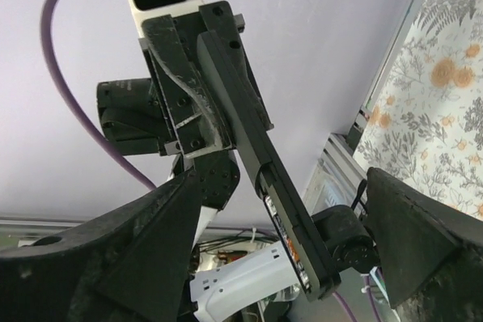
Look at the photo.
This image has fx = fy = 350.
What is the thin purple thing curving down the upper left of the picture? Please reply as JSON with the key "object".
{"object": "cable"}
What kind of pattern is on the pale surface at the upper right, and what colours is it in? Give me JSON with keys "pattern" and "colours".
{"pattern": "flowers and leaves", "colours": ["orange", "grey"]}
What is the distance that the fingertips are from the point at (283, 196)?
0.009 meters
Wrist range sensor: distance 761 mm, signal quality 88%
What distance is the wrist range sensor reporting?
761 mm
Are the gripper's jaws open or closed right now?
Open
